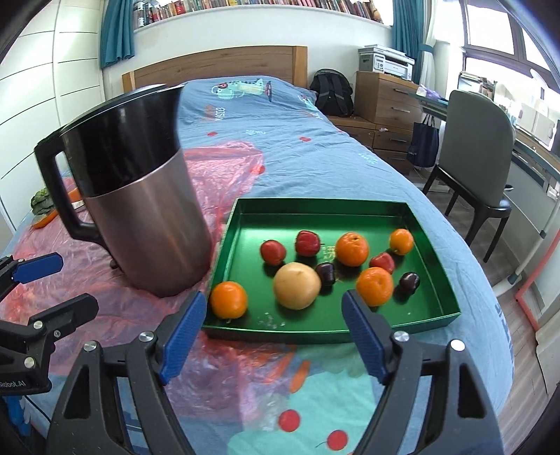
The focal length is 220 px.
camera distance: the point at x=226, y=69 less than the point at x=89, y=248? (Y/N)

N.

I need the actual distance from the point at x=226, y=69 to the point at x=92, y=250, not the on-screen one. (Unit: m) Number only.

1.634

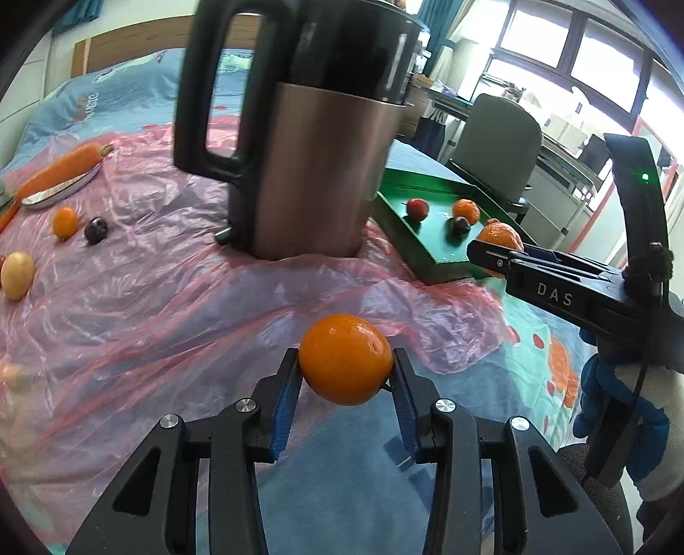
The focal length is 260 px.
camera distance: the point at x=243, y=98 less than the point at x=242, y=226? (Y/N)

Y.

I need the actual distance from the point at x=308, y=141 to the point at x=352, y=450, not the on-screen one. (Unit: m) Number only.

0.204

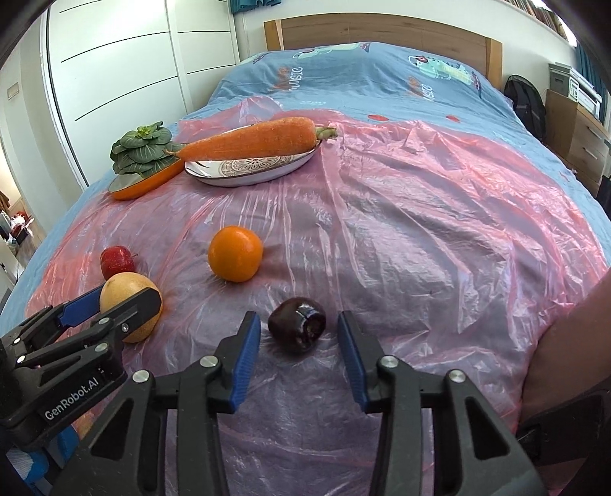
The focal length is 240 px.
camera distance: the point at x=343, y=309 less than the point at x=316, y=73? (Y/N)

Y.

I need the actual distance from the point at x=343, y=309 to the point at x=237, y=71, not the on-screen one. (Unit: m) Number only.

1.192

